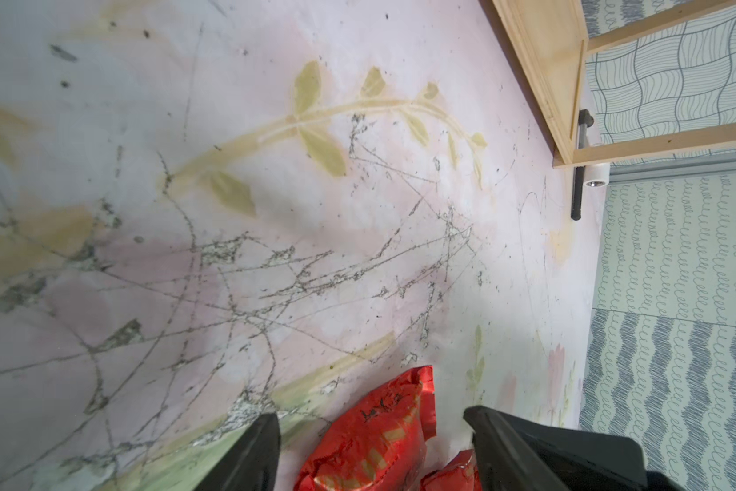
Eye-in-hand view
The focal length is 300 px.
The left/right gap between the gripper fingers and the red tea bag seen at (361, 469) measures 7 millimeters left.
Along the tool axis, the red tea bag seen at (361, 469) sits beyond the tool tip by 17 millimeters.
